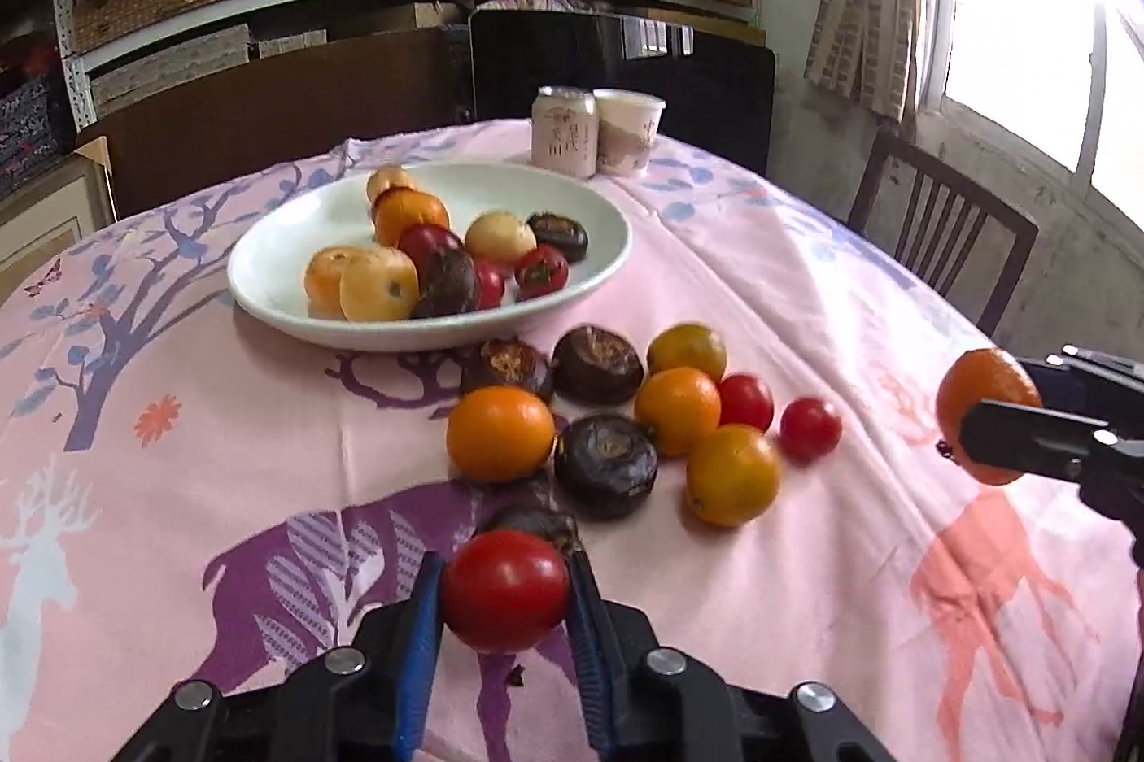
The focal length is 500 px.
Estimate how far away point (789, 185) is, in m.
1.30
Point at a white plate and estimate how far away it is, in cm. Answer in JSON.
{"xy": [268, 263], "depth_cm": 28.6}
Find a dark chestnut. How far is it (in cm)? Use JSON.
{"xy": [598, 365], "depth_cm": 21.4}
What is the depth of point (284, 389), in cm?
23.1
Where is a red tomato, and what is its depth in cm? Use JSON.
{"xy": [503, 593], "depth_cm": 10.6}
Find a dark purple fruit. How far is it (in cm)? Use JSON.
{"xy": [503, 362], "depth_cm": 21.3}
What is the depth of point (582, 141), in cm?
40.1
